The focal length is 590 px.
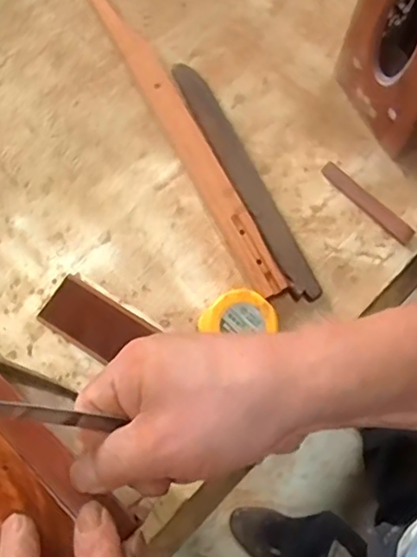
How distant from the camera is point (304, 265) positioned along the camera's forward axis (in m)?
0.584

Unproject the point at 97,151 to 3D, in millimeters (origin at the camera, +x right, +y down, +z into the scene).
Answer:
(-119, -137, 629)

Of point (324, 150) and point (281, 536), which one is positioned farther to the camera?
point (281, 536)

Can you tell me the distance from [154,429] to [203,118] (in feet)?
1.436

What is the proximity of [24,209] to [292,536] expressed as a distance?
87.0 cm

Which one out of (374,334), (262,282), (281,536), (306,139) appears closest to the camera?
(374,334)

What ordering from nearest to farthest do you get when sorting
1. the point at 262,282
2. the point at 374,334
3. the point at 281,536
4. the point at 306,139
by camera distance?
the point at 374,334
the point at 262,282
the point at 306,139
the point at 281,536

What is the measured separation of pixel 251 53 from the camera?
66.4cm

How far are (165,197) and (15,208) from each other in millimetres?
155

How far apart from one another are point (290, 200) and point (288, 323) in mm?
128

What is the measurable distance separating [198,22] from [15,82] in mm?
220

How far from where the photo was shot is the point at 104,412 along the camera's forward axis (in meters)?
0.278

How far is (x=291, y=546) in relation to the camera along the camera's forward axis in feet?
3.806

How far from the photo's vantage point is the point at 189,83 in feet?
2.090

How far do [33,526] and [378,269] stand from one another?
42.3 centimetres

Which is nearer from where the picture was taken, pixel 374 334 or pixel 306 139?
pixel 374 334

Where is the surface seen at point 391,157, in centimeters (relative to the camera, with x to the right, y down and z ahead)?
(19.5, -12.9, 62.3)

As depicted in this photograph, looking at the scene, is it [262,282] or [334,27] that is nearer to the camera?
[262,282]

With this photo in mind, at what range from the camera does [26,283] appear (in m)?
0.585

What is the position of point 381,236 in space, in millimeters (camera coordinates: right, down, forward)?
(175, -43, 599)

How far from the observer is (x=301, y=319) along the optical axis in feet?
1.896

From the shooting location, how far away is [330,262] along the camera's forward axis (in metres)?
0.592

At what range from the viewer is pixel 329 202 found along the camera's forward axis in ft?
2.005
